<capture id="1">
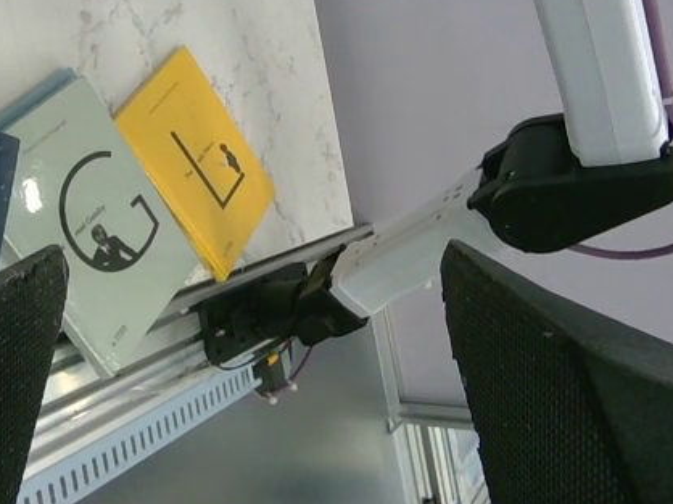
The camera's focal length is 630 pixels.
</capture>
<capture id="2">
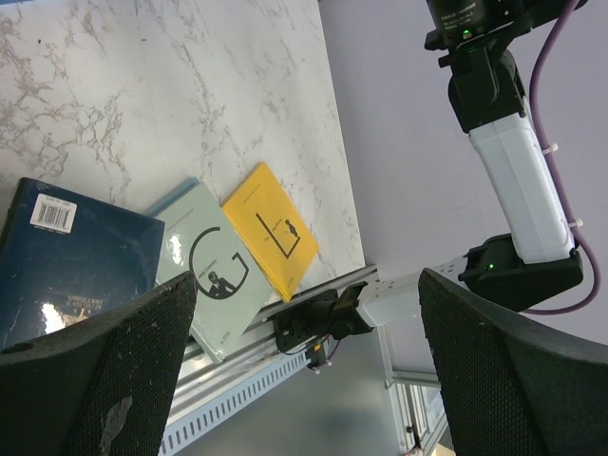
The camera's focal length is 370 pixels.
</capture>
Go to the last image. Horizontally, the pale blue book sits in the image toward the left.
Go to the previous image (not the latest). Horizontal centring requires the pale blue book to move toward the right.
